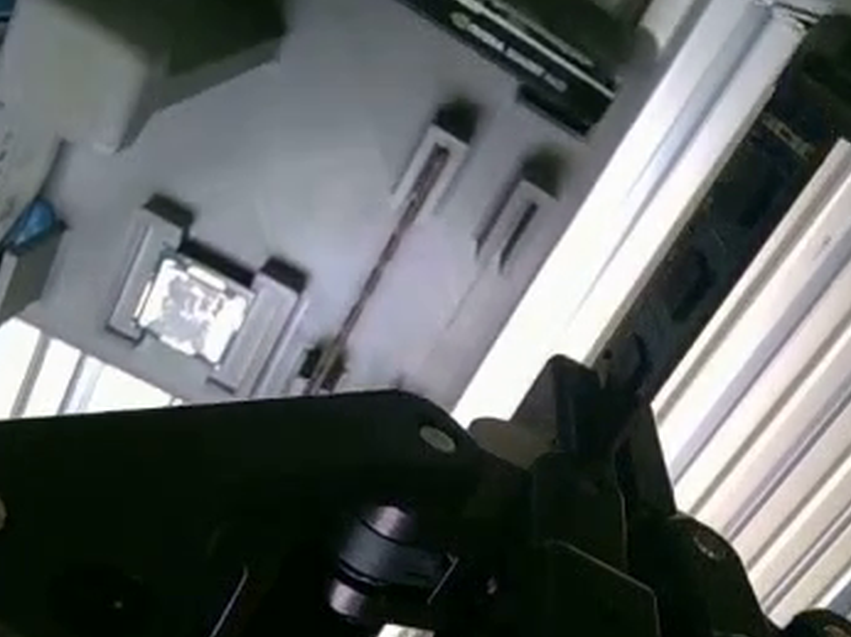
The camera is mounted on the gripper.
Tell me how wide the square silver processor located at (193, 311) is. around 3.7 centimetres
